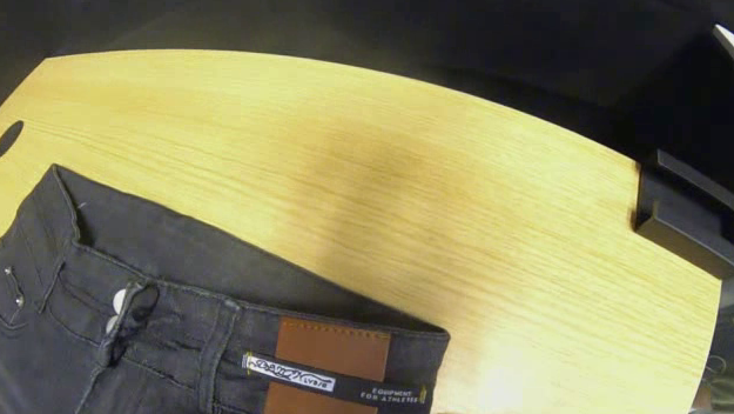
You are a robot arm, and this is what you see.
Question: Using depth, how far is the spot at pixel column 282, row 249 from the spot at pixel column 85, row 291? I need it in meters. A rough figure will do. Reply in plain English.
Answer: I get 0.11 m.

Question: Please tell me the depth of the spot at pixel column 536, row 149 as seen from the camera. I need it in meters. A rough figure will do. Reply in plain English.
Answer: Close to 0.20 m.

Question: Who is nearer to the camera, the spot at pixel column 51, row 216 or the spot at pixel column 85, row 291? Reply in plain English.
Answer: The spot at pixel column 85, row 291 is nearer the lens.

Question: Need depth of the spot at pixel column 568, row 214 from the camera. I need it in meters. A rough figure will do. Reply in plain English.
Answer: 0.18 m or so.

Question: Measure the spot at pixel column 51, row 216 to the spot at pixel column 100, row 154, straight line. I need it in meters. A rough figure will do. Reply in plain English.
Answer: Roughly 0.07 m in a straight line.

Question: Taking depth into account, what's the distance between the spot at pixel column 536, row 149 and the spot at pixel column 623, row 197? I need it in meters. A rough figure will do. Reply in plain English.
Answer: roughly 0.06 m

